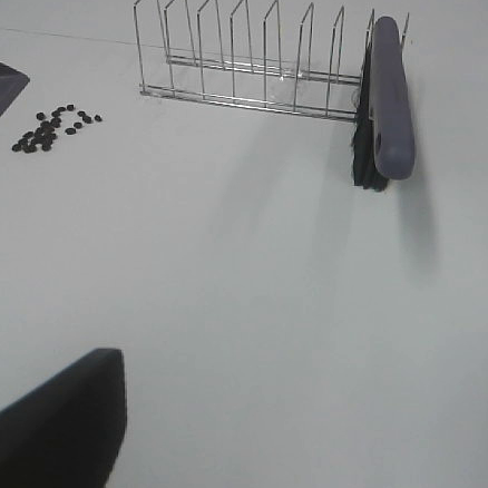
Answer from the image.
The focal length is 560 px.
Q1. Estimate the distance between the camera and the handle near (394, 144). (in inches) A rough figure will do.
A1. The handle sits about 15 inches away.

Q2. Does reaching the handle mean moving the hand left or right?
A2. Easy: right.

